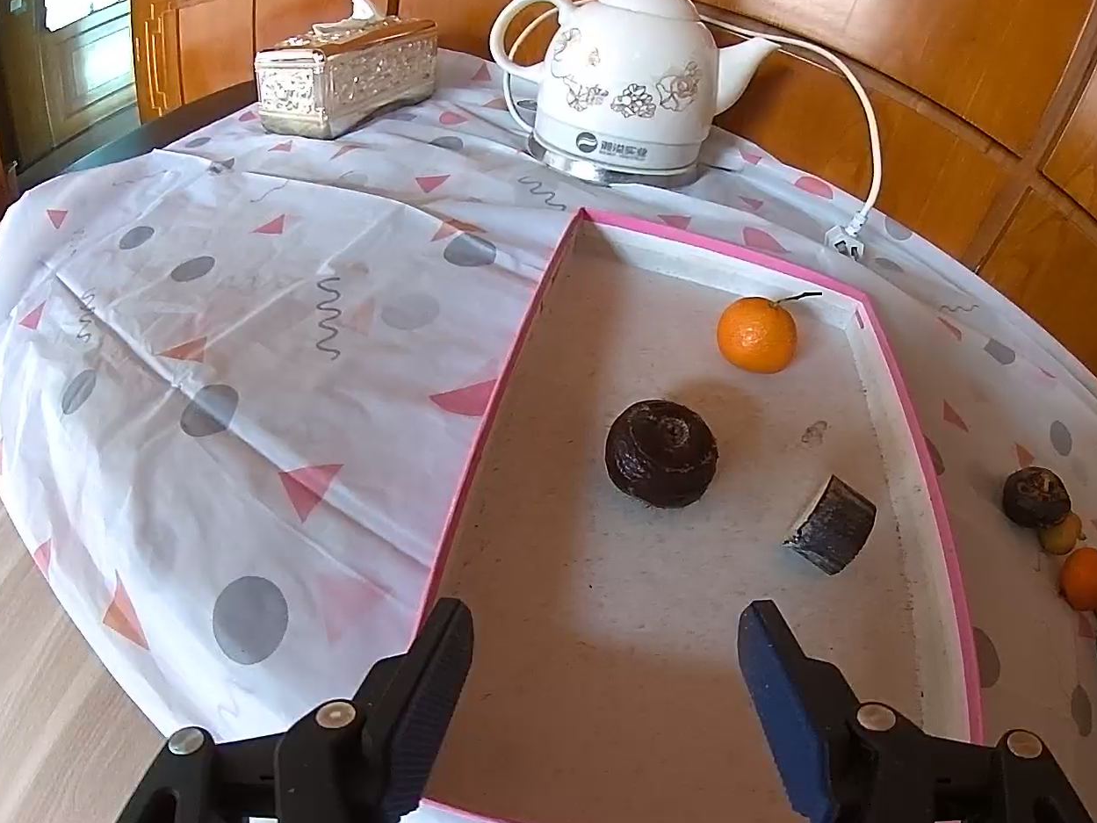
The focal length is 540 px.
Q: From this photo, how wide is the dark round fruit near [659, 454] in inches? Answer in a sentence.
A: The dark round fruit near [659, 454] is approximately 1.6 inches in width.
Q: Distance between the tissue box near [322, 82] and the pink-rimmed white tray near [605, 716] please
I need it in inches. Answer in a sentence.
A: A string stretched from the tissue box near [322, 82] to the pink-rimmed white tray near [605, 716] would measure 20.4 inches.
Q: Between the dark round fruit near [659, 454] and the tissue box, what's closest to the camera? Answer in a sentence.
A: Weighing the dark round fruit near [659, 454] against the tissue box for camera distance, the nearer is the dark round fruit.
